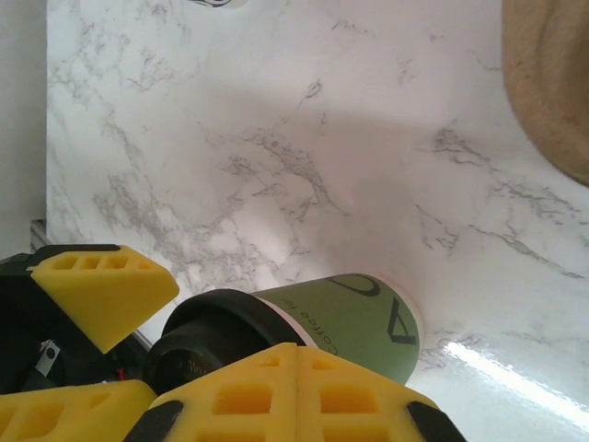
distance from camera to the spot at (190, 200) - 31.1 cm
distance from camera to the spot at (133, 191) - 37.1 cm
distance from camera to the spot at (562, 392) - 15.5 cm
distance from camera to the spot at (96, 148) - 41.9 cm
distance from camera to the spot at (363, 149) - 20.3 cm
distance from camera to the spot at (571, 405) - 15.3 cm
